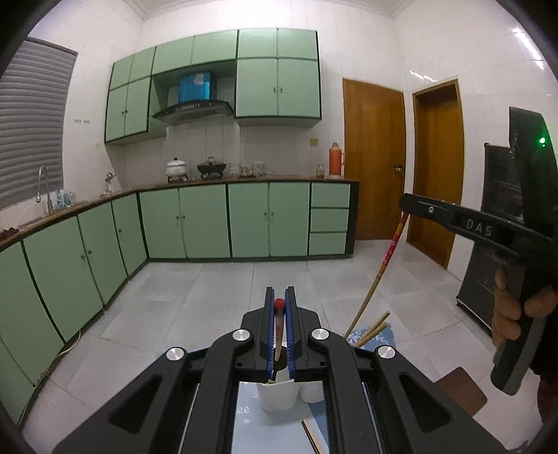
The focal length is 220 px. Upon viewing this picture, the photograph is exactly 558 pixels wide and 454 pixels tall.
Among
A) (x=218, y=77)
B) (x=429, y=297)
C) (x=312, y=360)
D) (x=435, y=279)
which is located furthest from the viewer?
(x=218, y=77)

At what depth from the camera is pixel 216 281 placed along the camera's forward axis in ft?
5.596

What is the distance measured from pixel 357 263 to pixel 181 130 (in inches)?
95.06

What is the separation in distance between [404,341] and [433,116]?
2.564 meters

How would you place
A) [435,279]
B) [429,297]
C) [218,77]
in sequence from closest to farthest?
1. [429,297]
2. [435,279]
3. [218,77]

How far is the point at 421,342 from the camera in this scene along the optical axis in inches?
37.80

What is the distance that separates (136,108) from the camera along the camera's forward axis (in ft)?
5.046

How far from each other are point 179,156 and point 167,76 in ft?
3.200

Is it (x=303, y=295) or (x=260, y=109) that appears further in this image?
(x=260, y=109)

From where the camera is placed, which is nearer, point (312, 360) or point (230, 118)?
point (312, 360)

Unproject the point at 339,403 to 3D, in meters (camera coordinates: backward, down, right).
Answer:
(-0.045, 0.047, 0.017)

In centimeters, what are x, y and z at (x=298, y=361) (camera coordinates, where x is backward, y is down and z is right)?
(-6.8, 4.5, 0.7)

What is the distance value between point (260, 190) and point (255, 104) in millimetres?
809

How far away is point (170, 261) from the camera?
2.025 metres

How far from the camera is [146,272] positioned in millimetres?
1773

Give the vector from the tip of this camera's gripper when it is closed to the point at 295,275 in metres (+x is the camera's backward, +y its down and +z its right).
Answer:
(-1.677, 0.293, 0.142)

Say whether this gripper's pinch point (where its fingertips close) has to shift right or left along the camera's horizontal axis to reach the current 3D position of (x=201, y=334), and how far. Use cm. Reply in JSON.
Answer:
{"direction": "left", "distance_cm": 45.8}

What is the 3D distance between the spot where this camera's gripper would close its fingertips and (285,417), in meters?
0.325

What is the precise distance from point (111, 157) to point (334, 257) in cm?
279.2

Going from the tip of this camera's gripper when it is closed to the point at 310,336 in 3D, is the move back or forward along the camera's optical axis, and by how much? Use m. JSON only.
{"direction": "back", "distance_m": 0.053}

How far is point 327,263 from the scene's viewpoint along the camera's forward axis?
201.5cm

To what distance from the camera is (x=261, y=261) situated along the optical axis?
81.56 inches

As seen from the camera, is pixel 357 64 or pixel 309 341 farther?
pixel 357 64

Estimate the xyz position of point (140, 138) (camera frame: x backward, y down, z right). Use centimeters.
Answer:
(-186.4, -112.6, -156.7)

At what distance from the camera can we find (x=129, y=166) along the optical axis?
2118mm

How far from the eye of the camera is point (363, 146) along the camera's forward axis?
2.250 m

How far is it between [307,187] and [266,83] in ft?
3.464
